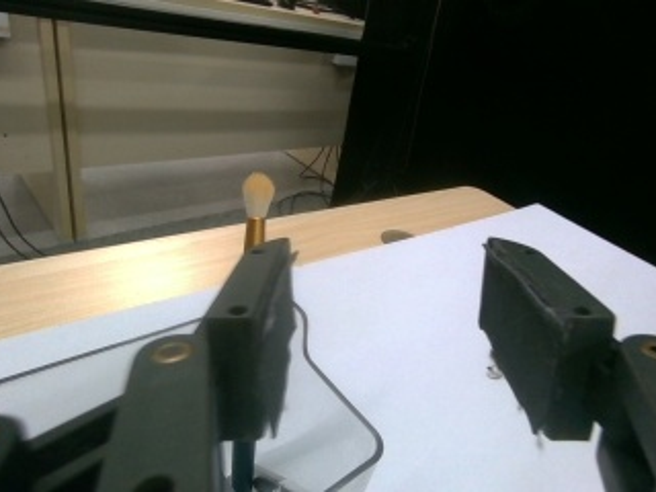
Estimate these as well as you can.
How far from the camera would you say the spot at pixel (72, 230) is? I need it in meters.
It's about 1.39 m away.
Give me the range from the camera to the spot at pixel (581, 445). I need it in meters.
0.26 m.
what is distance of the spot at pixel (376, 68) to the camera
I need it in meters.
Maybe 1.30 m.
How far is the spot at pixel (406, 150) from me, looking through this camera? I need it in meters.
It's 1.53 m away.
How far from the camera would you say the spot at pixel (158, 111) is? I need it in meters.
Depth: 1.37 m.
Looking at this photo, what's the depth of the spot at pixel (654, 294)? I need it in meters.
Roughly 0.45 m from the viewpoint.
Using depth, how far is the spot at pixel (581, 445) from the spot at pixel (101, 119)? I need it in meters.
My estimate is 1.37 m.
